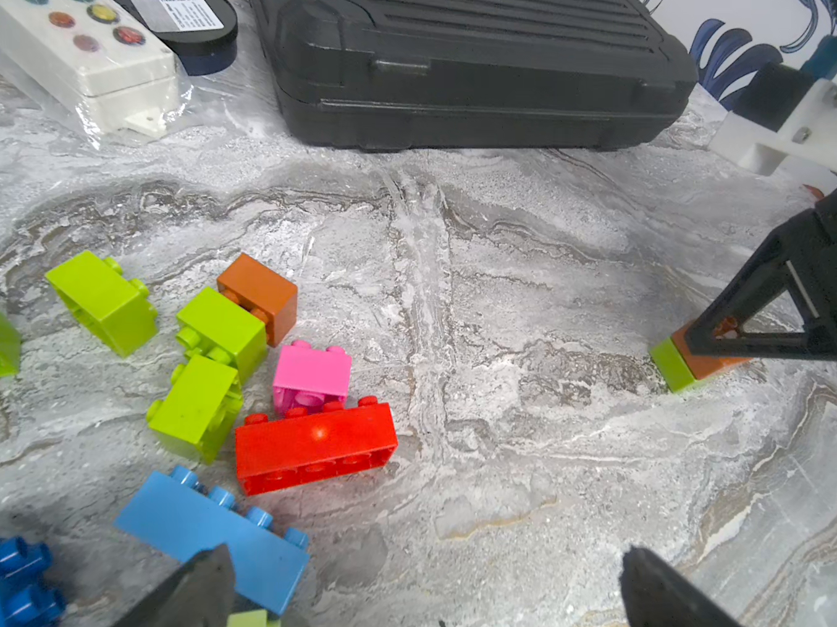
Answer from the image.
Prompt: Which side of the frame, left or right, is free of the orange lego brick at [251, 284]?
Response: right

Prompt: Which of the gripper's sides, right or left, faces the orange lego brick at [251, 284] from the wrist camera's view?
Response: left

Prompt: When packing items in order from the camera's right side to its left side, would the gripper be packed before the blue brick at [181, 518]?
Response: yes

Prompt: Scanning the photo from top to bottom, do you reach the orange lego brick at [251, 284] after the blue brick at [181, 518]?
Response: no

